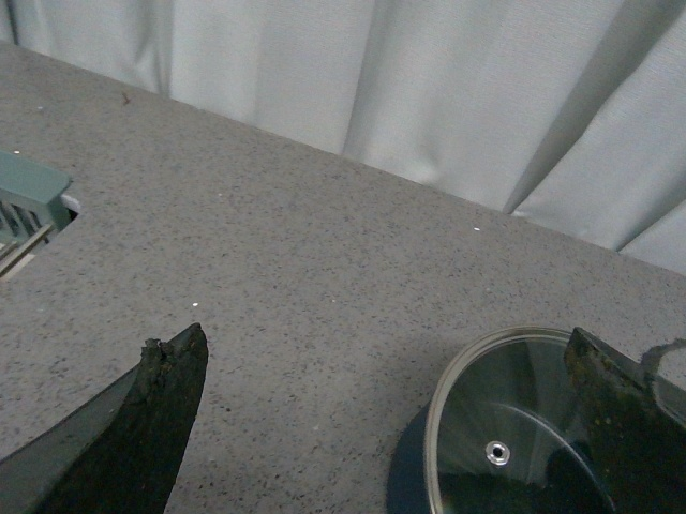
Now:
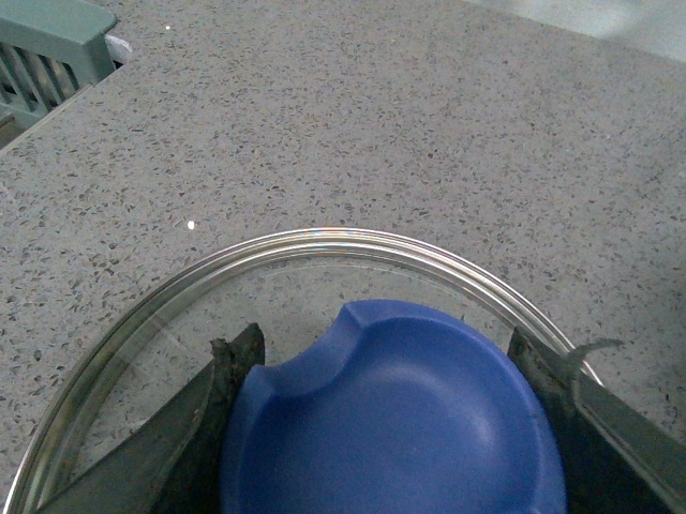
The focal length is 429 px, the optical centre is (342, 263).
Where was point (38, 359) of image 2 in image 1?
[17, 432]
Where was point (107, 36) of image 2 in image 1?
[63, 196]
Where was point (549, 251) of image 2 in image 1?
[334, 353]
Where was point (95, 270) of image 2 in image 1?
[53, 375]
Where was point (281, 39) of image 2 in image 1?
[187, 193]
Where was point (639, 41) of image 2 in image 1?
[444, 187]
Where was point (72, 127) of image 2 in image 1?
[37, 273]
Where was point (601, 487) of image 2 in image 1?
on the gripper
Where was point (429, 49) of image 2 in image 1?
[292, 199]
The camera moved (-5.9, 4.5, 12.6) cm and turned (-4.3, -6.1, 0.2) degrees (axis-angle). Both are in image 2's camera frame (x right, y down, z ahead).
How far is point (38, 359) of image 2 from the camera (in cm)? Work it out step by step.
Match in image 1: (17, 432)
Lens distortion: small
With the camera's turn undone = (17, 432) rotated by (4.3, 6.1, -0.2) degrees = (91, 387)
Shift in x = 91 - 38 = 53 px
Pixels from centre = 91 - 342 = -251 px
Depth = (focal length * move right - pixels from centre * move ahead) / shift = (429 * (-5.9) - (-251) * 12.6) / 53 = (-2531.1 - (-3162.6)) / 53 = 631.5 / 53 = 11.9 cm
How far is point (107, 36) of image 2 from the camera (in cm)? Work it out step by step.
Match in image 1: (63, 196)
Lens distortion: small
With the camera's turn undone = (63, 196) rotated by (4.3, 6.1, -0.2) degrees = (120, 168)
Shift in y = 168 - 36 = 132 px
Pixels from centre = 168 - 263 = -95 px
Depth = (focal length * move down - pixels from centre * move ahead) / shift = (429 * 4.5 - (-95) * 12.6) / 132 = (1930.5 - (-1197)) / 132 = 3127.5 / 132 = 23.7 cm
